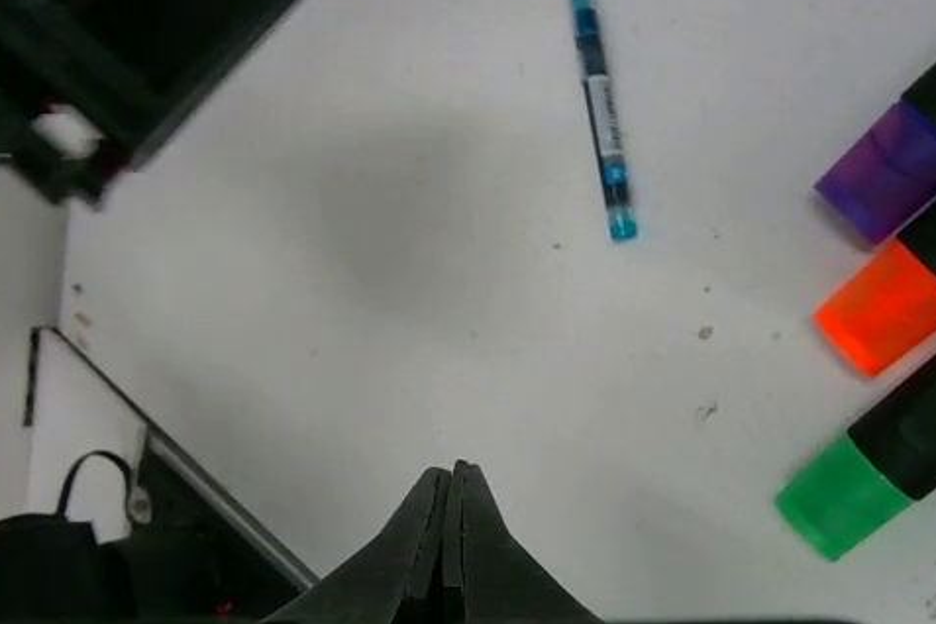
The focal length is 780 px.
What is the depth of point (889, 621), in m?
0.234
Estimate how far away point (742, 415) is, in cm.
26.0
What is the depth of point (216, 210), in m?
0.468
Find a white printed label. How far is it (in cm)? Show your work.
Position in the image: (599, 83)
Edges: (596, 75), (612, 158)
Span in pixels = √((612 - 596)² + (158 - 75)²) = 85 px
Actual span ≈ 3.1 cm
Distance = focal length × actual span / span in pixels = 780 × 3.1 / 85 = 28.4 cm
